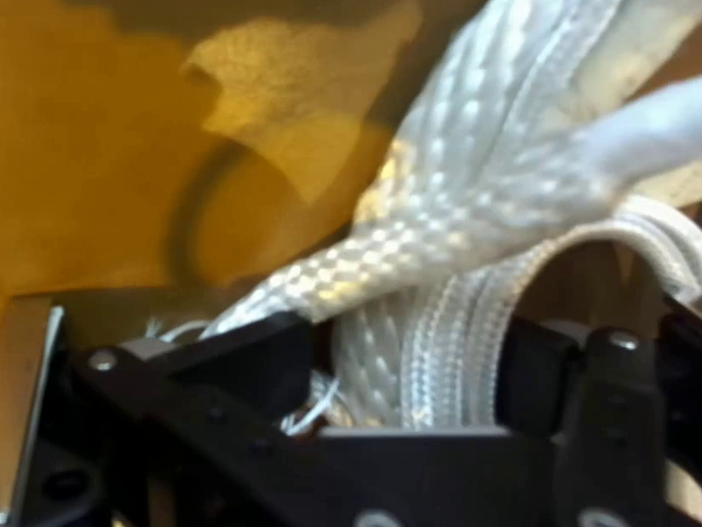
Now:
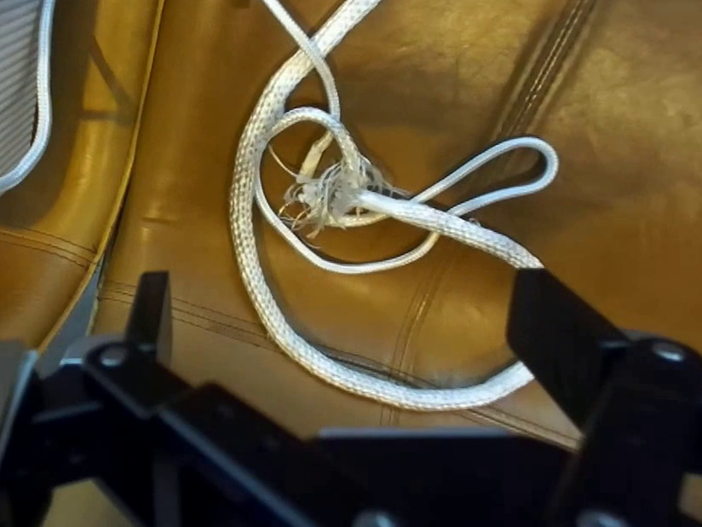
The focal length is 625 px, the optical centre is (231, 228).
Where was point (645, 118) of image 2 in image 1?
out of view
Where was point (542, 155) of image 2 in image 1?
out of view
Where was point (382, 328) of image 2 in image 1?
out of view
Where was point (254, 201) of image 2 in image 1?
out of view
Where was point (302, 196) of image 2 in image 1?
out of view
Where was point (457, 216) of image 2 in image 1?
out of view
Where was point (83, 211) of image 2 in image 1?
out of view
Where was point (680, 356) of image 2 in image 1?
on the gripper
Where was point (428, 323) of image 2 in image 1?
out of view
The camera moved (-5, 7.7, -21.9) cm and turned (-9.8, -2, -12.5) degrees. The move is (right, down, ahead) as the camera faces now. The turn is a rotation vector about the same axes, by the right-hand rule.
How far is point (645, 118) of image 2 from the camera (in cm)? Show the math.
Match in image 1: out of view, so can't triangulate
Depth ≈ 34.3 cm
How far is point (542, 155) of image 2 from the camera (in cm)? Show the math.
Match in image 1: out of view, so can't triangulate
Depth ≈ 36.0 cm
